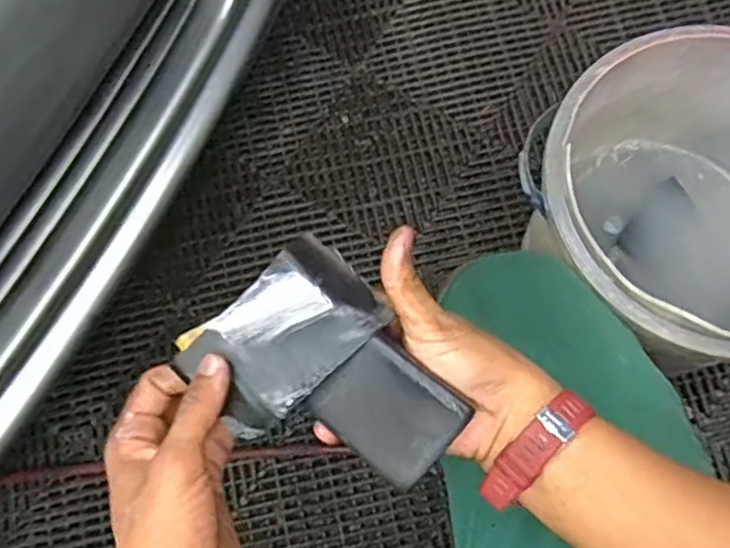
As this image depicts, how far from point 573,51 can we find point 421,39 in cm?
20.9

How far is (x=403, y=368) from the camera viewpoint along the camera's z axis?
410 mm

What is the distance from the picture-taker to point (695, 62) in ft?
2.210

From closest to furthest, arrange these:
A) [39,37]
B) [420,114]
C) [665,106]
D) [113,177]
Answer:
[39,37]
[113,177]
[665,106]
[420,114]

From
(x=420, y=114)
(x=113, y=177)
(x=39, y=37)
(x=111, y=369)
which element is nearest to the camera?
(x=39, y=37)

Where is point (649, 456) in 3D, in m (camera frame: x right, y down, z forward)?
(0.153, 0.098, 0.392)

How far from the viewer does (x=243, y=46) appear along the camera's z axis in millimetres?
656

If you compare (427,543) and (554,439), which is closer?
(554,439)

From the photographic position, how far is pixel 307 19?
102.9 centimetres

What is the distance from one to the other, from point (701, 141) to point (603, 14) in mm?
308

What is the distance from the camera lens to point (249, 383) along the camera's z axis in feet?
1.354

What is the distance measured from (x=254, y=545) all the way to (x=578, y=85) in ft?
1.956

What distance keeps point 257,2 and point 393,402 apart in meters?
0.411

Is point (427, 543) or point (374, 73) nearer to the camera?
point (427, 543)

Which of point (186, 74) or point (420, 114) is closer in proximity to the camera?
point (186, 74)

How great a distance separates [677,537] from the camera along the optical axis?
372 millimetres

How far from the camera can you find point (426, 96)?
0.991 meters

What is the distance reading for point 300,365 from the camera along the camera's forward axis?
41.3 centimetres

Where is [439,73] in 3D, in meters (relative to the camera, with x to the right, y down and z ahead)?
(0.102, -0.277, 1.002)

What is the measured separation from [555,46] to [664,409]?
629mm

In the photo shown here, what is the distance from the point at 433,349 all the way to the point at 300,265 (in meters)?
0.091

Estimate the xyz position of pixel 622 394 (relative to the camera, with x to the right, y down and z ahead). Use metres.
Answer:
(0.187, 0.088, 0.527)

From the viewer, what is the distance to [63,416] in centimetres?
86.2
